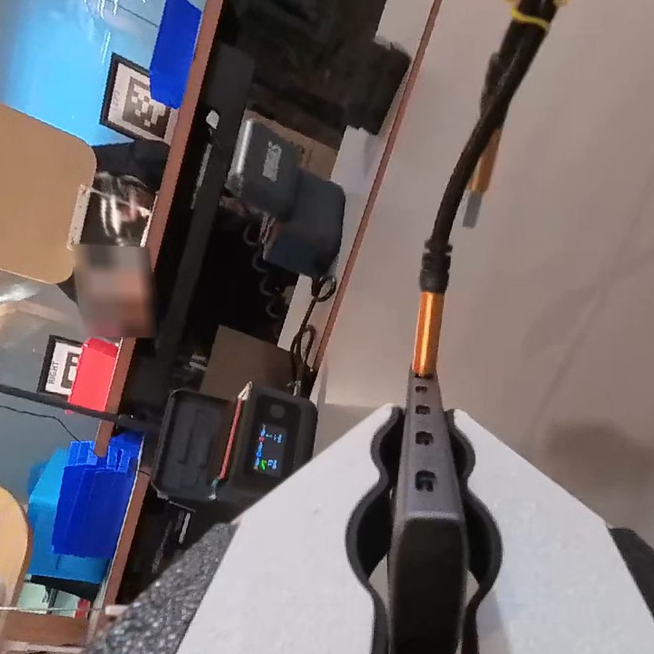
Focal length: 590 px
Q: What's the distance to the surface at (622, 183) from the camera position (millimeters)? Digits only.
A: 185
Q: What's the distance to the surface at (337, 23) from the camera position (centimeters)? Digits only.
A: 397.4
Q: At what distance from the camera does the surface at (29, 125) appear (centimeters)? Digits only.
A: 156.5
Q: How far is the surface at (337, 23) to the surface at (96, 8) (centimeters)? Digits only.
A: 125.7
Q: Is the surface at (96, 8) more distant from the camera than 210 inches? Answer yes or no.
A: No
